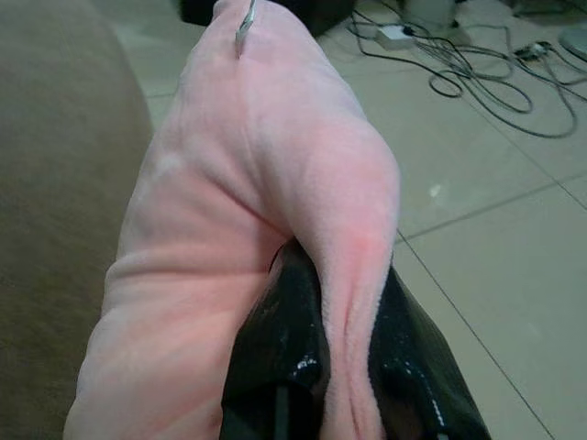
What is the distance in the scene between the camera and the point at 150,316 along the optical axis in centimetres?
10.7

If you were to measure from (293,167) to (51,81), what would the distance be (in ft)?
0.821

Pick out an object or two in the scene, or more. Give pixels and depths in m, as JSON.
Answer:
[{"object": "pillow", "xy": [275, 211], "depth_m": 0.101}]

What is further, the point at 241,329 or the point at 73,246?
the point at 73,246

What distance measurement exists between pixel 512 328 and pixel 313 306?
30.16 inches

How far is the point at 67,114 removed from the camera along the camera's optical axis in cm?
24.9

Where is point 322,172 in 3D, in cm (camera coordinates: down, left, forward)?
(-1.1, -0.5, 8.1)

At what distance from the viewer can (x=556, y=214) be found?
91.7 cm

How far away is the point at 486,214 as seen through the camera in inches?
34.14

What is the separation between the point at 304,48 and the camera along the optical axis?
151 millimetres

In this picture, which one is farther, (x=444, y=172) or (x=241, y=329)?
(x=444, y=172)

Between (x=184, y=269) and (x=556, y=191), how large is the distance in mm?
1117

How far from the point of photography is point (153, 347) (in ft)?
0.322

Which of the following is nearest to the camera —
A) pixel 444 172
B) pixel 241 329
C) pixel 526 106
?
pixel 241 329

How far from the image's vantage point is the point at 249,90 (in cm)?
12.3

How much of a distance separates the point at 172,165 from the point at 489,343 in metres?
0.699

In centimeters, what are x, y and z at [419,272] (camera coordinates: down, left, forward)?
(9.8, -23.7, 72.9)

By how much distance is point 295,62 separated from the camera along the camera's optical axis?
0.455 feet
